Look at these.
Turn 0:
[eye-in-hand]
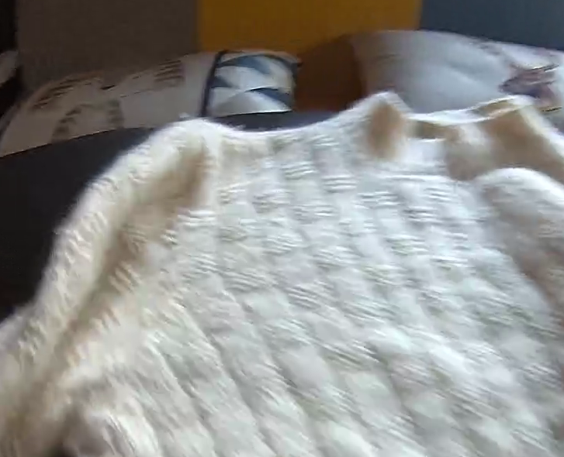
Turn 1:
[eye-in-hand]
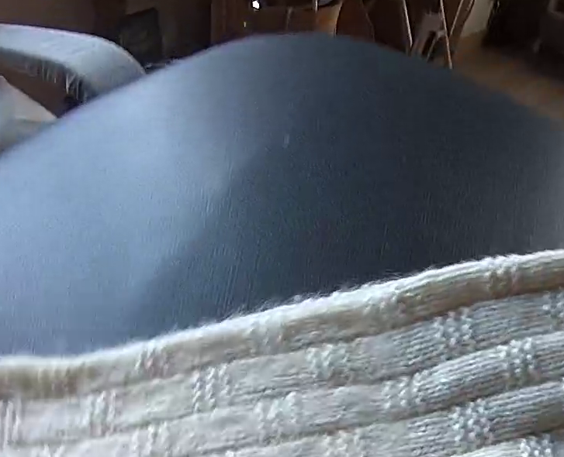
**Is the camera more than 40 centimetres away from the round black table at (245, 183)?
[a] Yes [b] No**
[b] No

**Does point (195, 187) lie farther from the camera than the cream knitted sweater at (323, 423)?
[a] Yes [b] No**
[a] Yes

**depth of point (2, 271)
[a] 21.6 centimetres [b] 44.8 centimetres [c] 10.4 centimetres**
[a] 21.6 centimetres

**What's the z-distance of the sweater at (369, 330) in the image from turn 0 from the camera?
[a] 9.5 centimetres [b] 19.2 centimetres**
[b] 19.2 centimetres

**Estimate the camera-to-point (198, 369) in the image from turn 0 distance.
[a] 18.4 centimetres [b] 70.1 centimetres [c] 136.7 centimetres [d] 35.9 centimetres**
[a] 18.4 centimetres

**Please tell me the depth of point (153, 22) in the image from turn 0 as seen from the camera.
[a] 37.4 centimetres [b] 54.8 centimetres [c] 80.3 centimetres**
[c] 80.3 centimetres

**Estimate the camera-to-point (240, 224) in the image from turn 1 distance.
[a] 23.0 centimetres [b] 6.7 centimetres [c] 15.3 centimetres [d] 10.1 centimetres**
[a] 23.0 centimetres

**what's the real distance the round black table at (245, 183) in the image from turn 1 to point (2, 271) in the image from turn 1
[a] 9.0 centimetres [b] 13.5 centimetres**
[b] 13.5 centimetres

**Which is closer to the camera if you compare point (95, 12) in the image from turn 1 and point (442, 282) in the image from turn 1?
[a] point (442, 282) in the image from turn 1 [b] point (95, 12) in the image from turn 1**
[a] point (442, 282) in the image from turn 1

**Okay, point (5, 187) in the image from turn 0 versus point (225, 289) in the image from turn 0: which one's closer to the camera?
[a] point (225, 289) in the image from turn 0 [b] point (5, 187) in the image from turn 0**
[a] point (225, 289) in the image from turn 0

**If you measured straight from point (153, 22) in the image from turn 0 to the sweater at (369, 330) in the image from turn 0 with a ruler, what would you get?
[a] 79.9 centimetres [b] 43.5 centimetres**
[a] 79.9 centimetres

